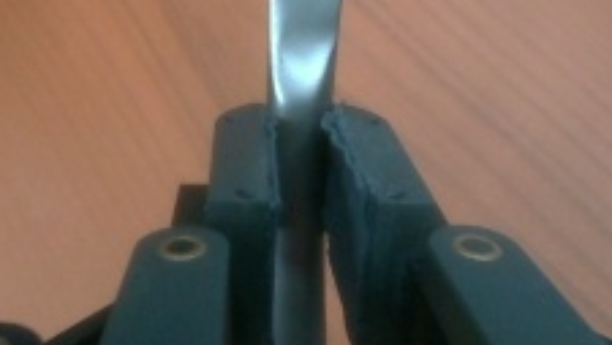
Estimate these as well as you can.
Question: Along the viewing direction, how far away is the point at (216, 112)? Answer in inches. A rough figure will do.
Answer: 8 inches

Question: What depth would a depth sensor at the camera report for the point at (610, 66)? Answer in inches. A rough figure will do.
Answer: 7 inches

Question: What's the distance to the point at (167, 101) from the camera position? Answer in inches. A rough figure will do.
Answer: 8 inches

Question: What is the depth value of the point at (368, 42)? Answer in inches. A rough figure will do.
Answer: 8 inches

Question: Not the pixel distance, the real one: how far is the point at (216, 112) from the point at (368, 42)? Answer in inches. A rough figure will do.
Answer: 2 inches

Question: What depth would a depth sensor at the camera report for the point at (265, 1)? Answer in inches. A rough figure will do.
Answer: 8 inches

Question: Distance from camera: which is greater, the point at (507, 267) or the point at (422, 44)?
Answer: the point at (422, 44)

